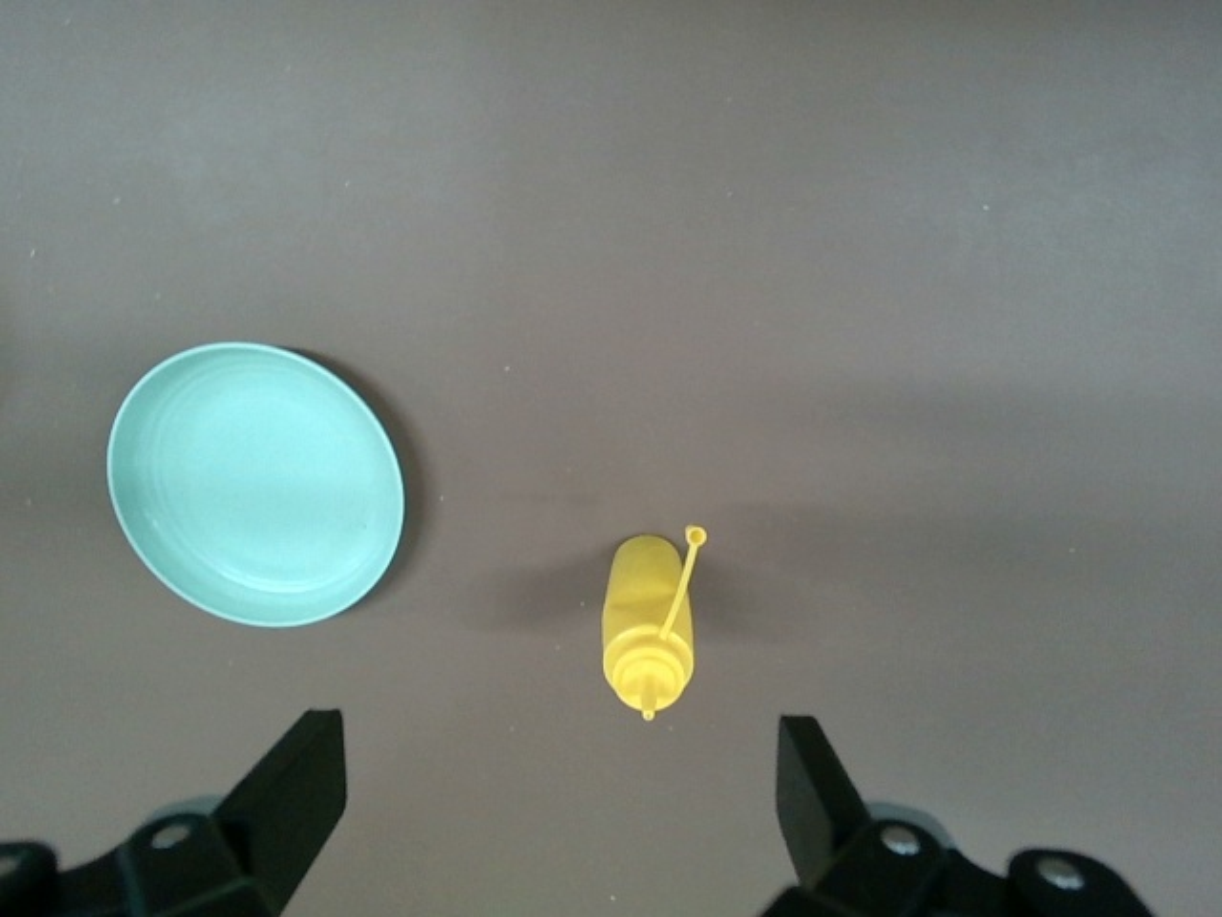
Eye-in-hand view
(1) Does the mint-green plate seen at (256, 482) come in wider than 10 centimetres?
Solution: Yes.
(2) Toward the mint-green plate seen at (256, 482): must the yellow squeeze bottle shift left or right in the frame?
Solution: left
